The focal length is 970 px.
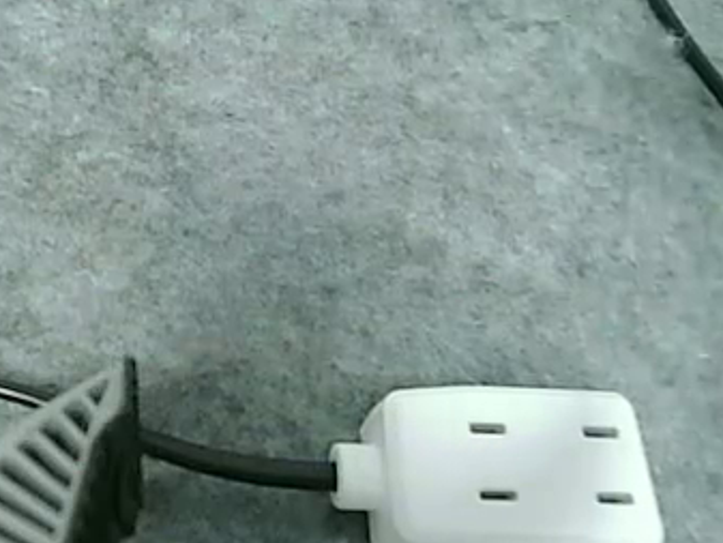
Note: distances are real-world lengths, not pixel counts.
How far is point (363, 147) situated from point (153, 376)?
0.075m

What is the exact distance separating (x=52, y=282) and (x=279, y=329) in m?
0.047

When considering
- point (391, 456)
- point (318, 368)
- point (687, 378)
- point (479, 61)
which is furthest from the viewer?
point (479, 61)

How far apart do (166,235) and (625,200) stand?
11.1cm

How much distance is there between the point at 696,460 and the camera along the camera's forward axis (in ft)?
0.697

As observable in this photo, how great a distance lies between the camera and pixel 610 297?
0.739 feet

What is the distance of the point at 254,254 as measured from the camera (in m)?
0.203

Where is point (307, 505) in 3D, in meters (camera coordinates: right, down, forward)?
(-0.010, 0.043, 0.182)

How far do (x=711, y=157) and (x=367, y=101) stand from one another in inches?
3.49

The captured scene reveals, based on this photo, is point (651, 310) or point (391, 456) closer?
point (391, 456)

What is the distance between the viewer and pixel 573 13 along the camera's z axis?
266 millimetres

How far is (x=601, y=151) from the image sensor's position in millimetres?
244

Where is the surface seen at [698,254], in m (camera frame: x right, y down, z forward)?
(0.078, -0.004, 0.238)

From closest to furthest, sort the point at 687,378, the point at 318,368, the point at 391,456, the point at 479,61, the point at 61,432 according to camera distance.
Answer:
the point at 61,432 → the point at 391,456 → the point at 318,368 → the point at 687,378 → the point at 479,61

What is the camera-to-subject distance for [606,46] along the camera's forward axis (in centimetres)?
26.3

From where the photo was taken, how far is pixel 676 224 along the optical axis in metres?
0.240

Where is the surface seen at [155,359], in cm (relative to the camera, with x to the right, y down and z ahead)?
(-4.0, 1.7, 18.6)

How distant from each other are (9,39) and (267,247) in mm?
77

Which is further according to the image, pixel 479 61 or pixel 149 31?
pixel 479 61

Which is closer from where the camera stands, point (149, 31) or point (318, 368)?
point (318, 368)

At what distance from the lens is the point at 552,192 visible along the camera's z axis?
0.767 feet

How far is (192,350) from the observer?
7.46 inches

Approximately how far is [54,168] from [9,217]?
0.015 metres
